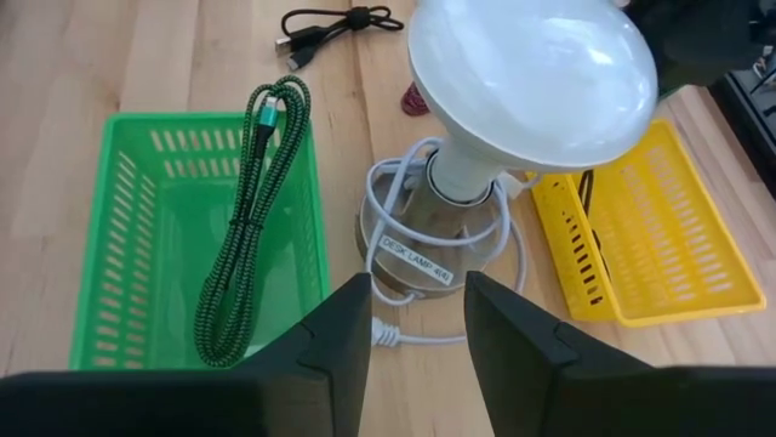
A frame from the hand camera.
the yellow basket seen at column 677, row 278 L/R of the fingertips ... right
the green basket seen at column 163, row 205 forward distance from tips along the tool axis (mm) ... 145
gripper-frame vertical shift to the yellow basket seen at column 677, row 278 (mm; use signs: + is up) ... -79
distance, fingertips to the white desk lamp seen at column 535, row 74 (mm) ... 74
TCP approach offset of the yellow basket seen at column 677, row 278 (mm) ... 148
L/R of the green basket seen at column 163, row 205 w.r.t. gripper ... left
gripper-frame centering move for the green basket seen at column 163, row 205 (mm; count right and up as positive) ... (-154, -24)
